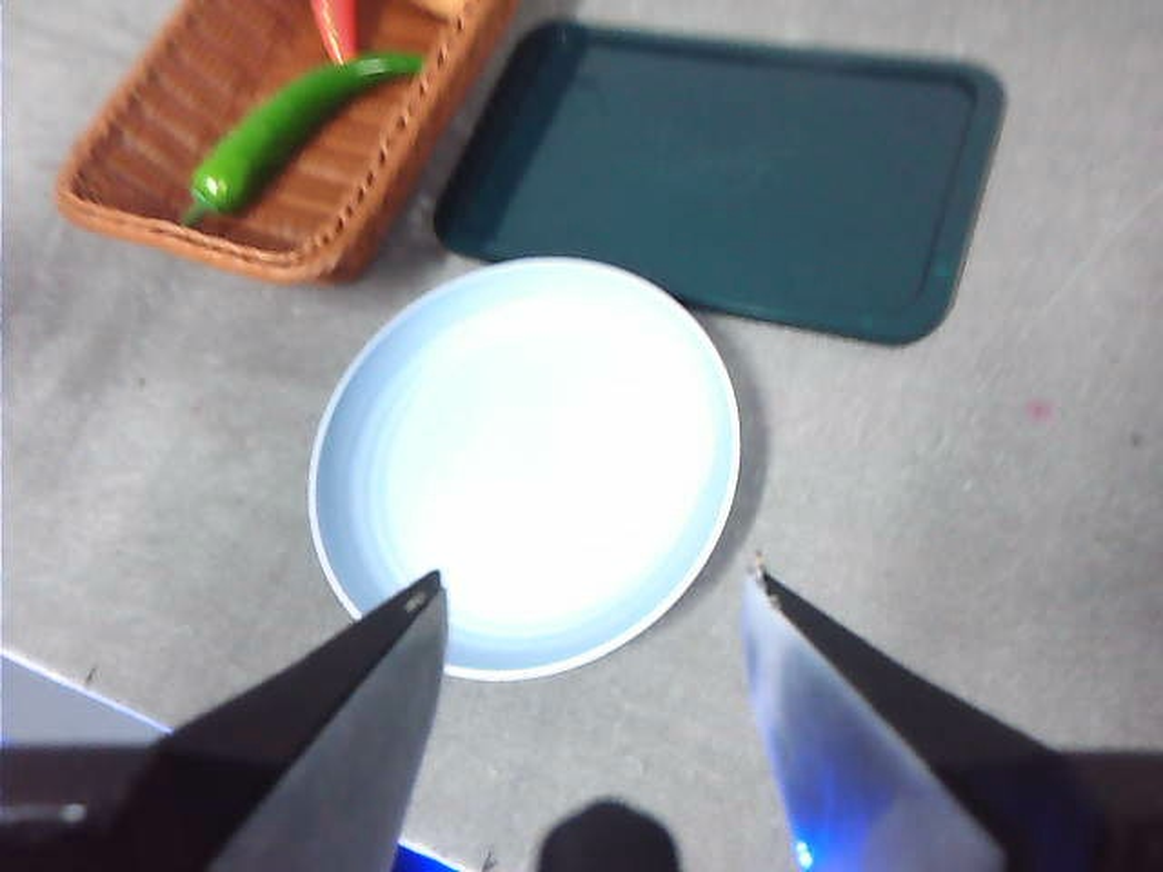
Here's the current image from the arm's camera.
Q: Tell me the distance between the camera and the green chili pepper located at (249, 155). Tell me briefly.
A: Estimated at 45.0 cm.
